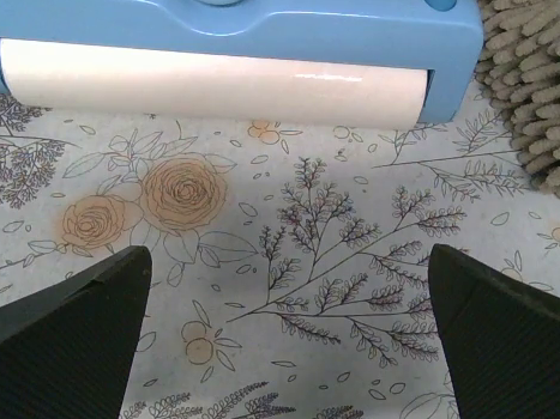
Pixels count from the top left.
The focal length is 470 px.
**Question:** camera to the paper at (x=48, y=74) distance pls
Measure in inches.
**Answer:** approximately 7.8 in

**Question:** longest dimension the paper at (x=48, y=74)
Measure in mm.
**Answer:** approximately 183 mm

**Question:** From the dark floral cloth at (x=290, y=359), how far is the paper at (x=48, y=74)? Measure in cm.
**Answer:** approximately 15.6 cm

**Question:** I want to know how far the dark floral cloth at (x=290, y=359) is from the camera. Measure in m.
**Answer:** approximately 0.180 m

